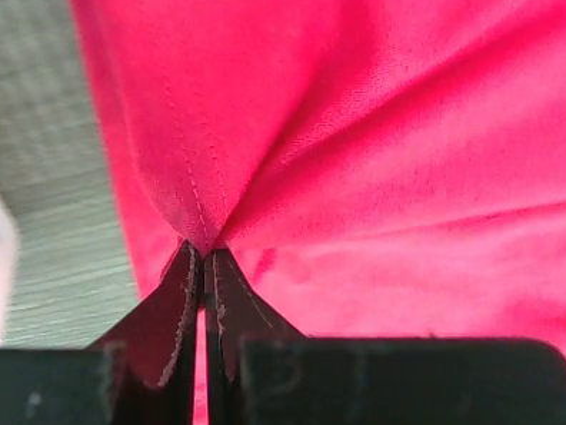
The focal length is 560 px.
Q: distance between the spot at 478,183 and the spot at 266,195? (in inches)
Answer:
approximately 2.5 in
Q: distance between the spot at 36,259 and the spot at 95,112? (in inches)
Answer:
approximately 2.8 in
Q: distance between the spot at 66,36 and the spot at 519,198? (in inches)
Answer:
approximately 5.8 in
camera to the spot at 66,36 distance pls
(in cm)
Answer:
approximately 15.9 cm
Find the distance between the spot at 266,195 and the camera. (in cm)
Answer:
approximately 17.9 cm
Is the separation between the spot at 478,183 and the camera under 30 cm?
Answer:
yes
